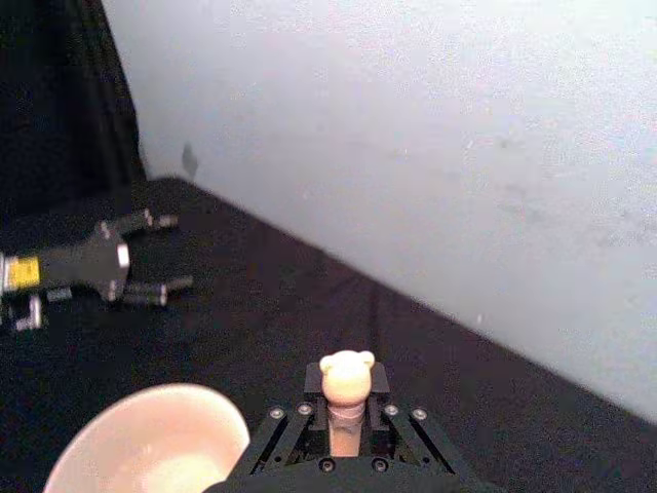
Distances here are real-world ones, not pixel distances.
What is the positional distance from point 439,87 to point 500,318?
256 mm

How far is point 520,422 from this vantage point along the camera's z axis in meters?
0.371

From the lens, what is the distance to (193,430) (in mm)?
331

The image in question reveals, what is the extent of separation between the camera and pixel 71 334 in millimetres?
473

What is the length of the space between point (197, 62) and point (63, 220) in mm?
368

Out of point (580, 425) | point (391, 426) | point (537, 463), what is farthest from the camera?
point (580, 425)

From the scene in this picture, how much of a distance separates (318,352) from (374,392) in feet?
1.027

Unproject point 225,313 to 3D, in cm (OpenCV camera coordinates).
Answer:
(-12.5, 8.3, 50.3)

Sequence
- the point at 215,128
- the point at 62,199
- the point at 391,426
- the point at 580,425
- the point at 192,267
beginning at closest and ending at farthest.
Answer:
1. the point at 391,426
2. the point at 580,425
3. the point at 192,267
4. the point at 215,128
5. the point at 62,199

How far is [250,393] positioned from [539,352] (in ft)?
1.009

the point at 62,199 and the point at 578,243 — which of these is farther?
the point at 62,199

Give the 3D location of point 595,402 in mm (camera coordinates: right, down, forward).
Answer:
(261, 150, 387)

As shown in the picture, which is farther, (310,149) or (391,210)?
(310,149)

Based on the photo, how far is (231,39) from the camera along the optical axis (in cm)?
57.1

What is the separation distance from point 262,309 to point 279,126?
259 millimetres

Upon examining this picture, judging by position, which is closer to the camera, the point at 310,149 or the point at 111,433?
the point at 111,433

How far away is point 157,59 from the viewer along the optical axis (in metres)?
0.732

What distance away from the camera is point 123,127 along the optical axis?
0.891 meters

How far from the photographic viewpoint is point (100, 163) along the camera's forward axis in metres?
0.903

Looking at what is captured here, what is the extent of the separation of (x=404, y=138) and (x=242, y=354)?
0.973 ft

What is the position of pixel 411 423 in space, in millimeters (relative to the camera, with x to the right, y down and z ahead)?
(27, 56, 128)

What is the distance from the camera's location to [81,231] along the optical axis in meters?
0.679

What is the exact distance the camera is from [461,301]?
0.478 metres
